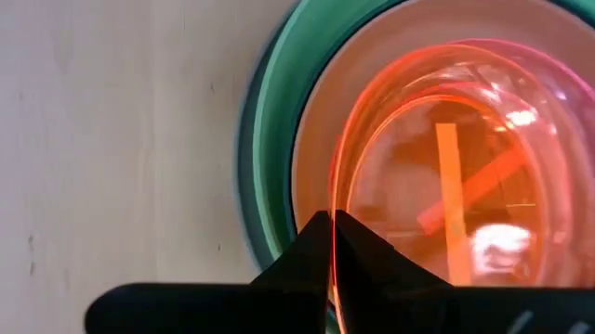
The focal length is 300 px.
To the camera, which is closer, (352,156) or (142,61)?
(352,156)

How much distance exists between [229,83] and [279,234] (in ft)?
0.314

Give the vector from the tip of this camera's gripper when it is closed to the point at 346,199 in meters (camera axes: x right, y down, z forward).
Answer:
(0.013, -0.004, 0.042)

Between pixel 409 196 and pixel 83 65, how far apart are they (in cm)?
19.8

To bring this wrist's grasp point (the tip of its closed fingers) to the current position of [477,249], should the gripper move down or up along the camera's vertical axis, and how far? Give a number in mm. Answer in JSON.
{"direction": "down", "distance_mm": 22}

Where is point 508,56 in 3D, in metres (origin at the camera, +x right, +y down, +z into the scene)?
(0.105, -0.058, 0.150)

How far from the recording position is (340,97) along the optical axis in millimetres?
144

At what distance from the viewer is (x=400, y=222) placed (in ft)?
0.507

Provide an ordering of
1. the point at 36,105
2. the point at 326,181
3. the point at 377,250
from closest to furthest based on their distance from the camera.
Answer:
the point at 377,250
the point at 326,181
the point at 36,105

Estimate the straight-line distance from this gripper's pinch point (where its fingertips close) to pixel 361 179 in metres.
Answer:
0.052

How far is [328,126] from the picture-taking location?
0.145 meters

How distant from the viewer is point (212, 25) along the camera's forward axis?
17.9 centimetres

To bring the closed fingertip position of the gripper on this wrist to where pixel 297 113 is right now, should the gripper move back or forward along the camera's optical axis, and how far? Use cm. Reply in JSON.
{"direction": "forward", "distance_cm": 3.3}

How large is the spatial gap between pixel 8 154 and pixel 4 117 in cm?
2.1

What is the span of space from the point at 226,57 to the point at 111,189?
0.333 ft

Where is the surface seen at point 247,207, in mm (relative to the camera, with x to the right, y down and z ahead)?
(-31, 22, 176)

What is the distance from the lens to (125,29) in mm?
175

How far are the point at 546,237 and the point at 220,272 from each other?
0.586 feet

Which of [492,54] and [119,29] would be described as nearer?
[492,54]

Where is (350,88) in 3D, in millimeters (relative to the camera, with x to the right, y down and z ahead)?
(24, -39, 144)

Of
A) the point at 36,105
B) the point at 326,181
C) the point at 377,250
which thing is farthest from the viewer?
the point at 36,105

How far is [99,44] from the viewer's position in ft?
0.569

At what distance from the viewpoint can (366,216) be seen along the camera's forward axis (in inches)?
6.05

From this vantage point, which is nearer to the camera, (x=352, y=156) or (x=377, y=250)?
(x=377, y=250)

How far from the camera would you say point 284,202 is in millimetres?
142

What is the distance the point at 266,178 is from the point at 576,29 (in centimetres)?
16.9

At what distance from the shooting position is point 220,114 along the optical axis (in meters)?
0.178
